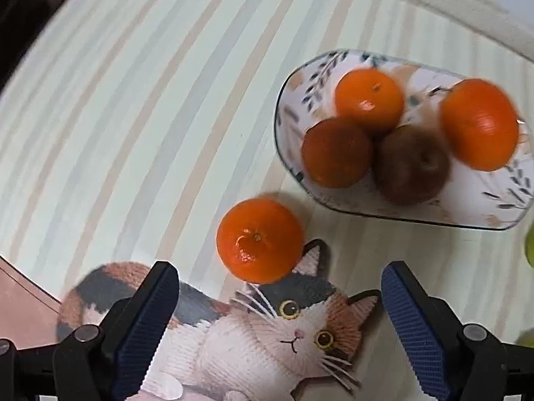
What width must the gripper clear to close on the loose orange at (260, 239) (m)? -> 0.063 m
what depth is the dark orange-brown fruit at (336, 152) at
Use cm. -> 23.7 cm
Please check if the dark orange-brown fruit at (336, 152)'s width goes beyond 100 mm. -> No
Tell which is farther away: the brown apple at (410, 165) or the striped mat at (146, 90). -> The striped mat
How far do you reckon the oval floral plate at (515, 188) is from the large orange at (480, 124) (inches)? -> 4.1 in
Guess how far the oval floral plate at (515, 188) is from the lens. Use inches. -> 11.0 in
